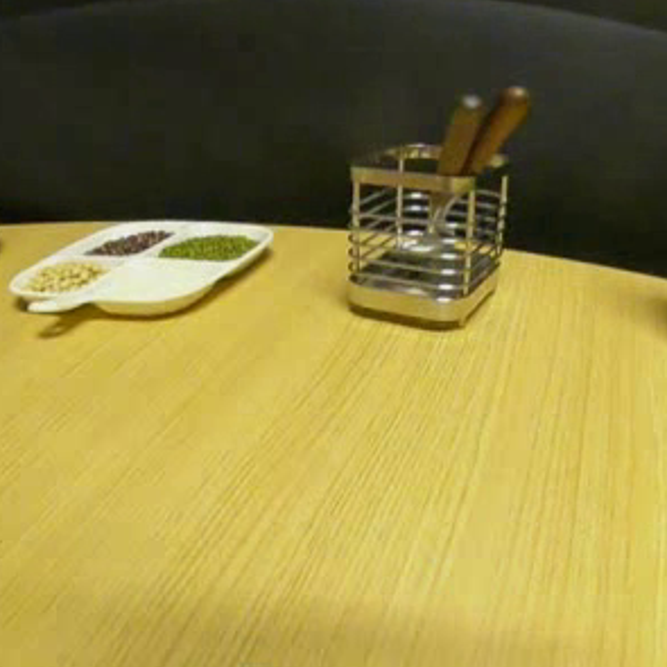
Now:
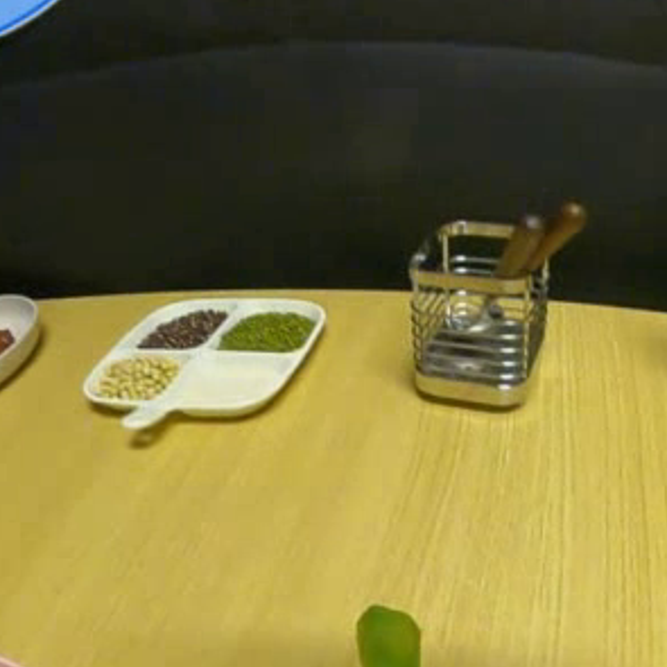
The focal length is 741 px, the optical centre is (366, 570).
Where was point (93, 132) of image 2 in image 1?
[88, 61]
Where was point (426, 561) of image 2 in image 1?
[310, 453]
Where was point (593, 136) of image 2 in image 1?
[583, 93]
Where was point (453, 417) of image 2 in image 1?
[382, 330]
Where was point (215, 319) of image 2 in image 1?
[162, 237]
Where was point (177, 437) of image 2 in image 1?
[86, 330]
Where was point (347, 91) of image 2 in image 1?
[338, 33]
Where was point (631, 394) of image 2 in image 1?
[589, 333]
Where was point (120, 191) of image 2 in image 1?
[103, 120]
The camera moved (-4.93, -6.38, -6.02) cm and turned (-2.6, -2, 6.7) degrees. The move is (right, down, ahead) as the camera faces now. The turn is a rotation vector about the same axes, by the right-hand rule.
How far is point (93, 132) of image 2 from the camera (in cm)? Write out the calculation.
Match in image 1: (88, 61)
Lens distortion: too large to triangulate
Estimated depth: about 52.5 cm
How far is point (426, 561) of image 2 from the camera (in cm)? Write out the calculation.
Match in image 1: (310, 453)
Lens distortion: too large to triangulate
Estimated depth: about 36.8 cm
